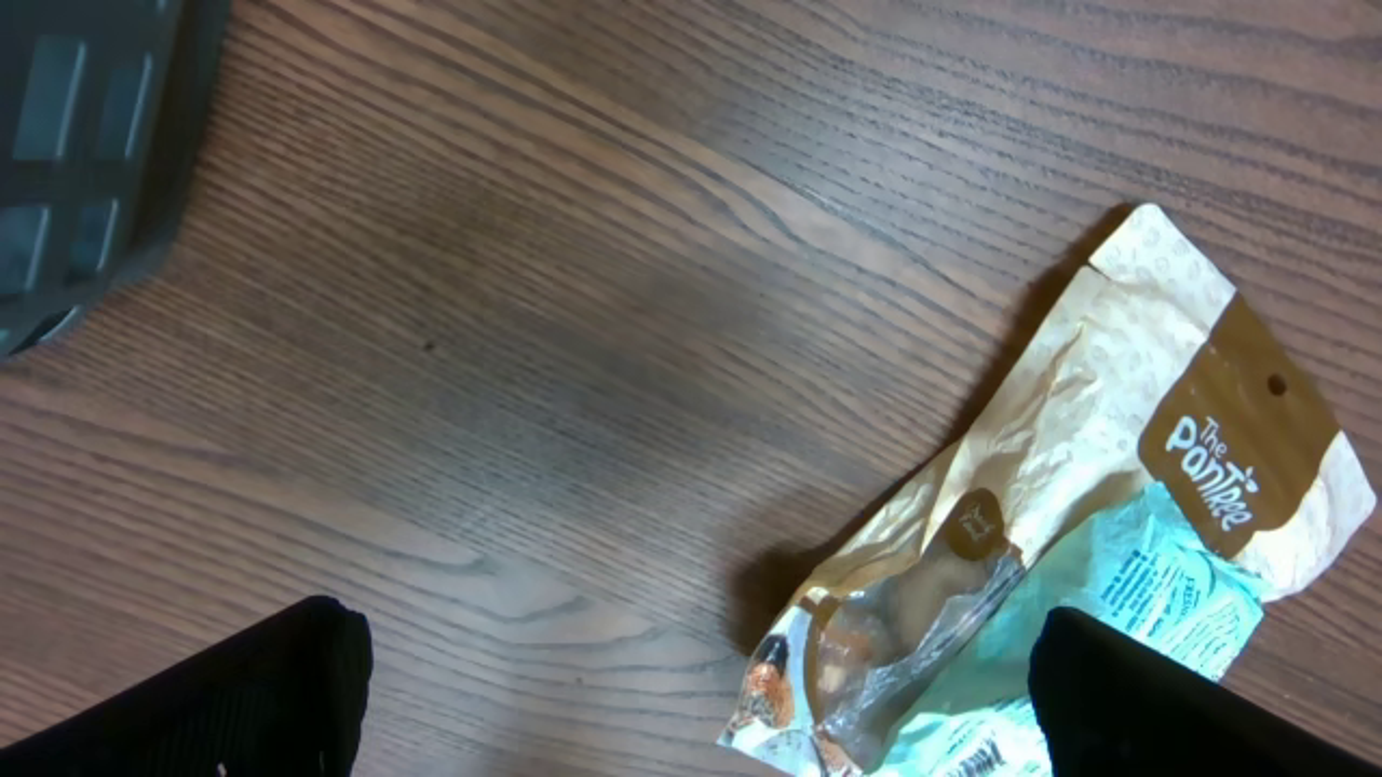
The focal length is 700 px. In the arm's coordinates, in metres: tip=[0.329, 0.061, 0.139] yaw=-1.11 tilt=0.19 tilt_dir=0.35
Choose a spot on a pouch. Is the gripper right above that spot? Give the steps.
Pouch: pixel (1080, 538)
Spot straight below the gripper: (681, 377)
Offset right in the image ≈ 0.116 m
Offset up in the image ≈ -0.035 m
Image right, in the arm's axes = (cos(yaw), sin(yaw)) = (cos(-1.11), sin(-1.11)) = (0.445, -0.896)
Image up, in the arm's axes = (-sin(yaw), cos(yaw)) = (0.896, 0.445)
Move = offset right · image right + offset up · image up = 0.116 · (0.445, -0.896) + (-0.035) · (0.896, 0.445) = (0.020, -0.120) m
Target = tip + move = (0.329, 0.061) + (0.020, -0.120) = (0.349, -0.059) m
Length of the move = √(0.020² + (-0.120)²) = 0.122 m
Lined up (within 0.02 m)? 0.122 ≥ 0.02, so no
